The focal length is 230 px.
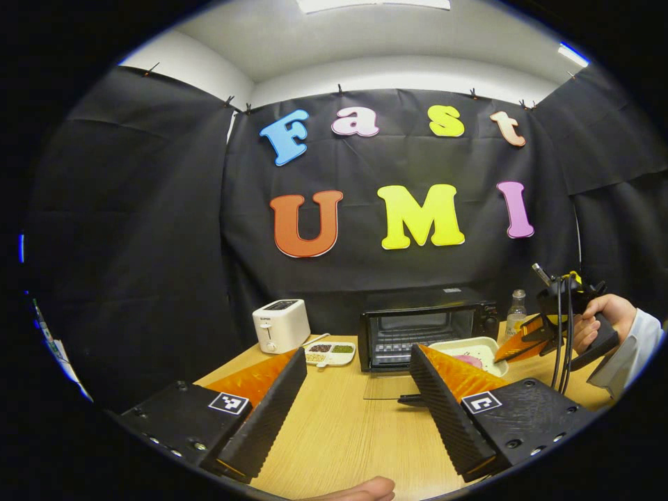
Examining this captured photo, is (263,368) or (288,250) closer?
(263,368)

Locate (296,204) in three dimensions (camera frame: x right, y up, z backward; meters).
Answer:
(-0.157, 0.216, -0.894)

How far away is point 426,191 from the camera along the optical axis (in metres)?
0.820

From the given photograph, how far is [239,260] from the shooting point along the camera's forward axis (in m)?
0.894

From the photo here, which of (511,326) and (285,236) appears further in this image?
(285,236)

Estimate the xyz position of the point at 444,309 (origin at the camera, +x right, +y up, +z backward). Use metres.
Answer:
(0.234, -0.146, -0.420)

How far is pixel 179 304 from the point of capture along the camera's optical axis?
65.0cm

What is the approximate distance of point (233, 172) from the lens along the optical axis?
2.901ft

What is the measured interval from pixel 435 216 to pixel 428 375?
0.809 m

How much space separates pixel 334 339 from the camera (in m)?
0.732

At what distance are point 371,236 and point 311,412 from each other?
27.30 inches

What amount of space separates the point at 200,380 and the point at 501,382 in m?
0.627

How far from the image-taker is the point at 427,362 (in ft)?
0.349

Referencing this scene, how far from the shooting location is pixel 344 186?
0.882 meters

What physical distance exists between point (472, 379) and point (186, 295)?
873mm

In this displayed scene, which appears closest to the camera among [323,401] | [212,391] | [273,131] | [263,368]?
[212,391]

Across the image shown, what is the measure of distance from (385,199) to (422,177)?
20.4cm

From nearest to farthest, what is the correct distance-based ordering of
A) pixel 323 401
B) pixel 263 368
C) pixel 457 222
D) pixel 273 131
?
pixel 263 368, pixel 323 401, pixel 457 222, pixel 273 131

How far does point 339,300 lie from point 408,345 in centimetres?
36.1

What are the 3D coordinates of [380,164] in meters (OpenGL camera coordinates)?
(0.187, 0.415, -0.861)

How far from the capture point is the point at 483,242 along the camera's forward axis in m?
0.729

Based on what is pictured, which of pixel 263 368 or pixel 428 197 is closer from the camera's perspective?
pixel 263 368

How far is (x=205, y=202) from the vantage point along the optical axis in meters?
0.782
